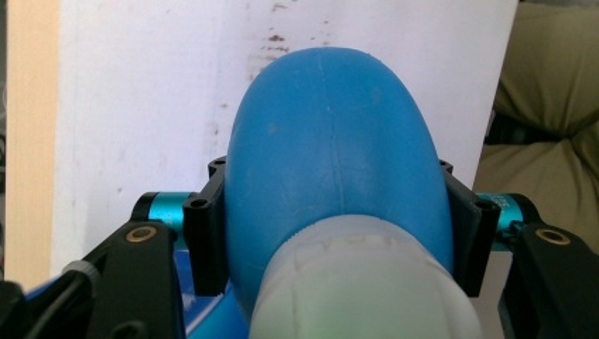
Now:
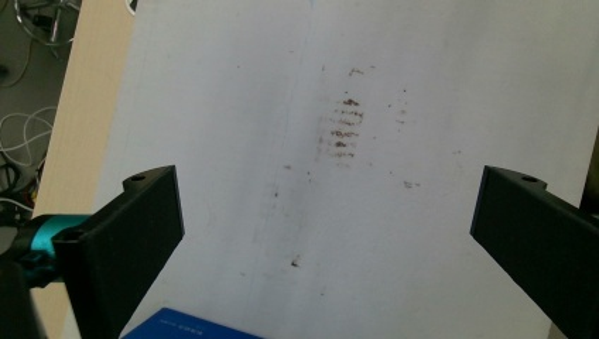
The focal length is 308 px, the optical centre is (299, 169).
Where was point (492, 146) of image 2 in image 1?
[409, 70]
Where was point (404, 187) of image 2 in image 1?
hidden
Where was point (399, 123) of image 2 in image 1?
hidden
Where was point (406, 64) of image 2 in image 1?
out of view
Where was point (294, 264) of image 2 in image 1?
hidden
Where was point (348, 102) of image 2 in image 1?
[273, 38]
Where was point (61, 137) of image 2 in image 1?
[15, 95]
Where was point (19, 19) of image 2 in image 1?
out of view
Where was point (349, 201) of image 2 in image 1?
hidden
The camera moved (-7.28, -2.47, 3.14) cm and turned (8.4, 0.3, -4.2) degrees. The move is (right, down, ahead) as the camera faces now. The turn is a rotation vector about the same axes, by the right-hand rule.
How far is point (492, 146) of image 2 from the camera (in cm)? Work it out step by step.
In image 1: (409, 70)
Lens distortion: small
With the camera's turn undone = (409, 70) rotated by (-8.4, -0.3, 4.2) degrees = (409, 126)
Disparity in x = 409 − 492 = -83 px
Pixels from centre = 409 − 299 = 110 px
Depth = (focal length × move right − pixels from centre × move ahead) ÷ disparity = (308 × (-7.28) − 110 × 3.14) ÷ (-83) = (-2242.24 − 345.4) ÷ (-83) = -2587.64 ÷ (-83) = 31.2 cm
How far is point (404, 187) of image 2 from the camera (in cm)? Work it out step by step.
In image 1: hidden, so can't triangulate
Estimated depth ≈ 31.5 cm
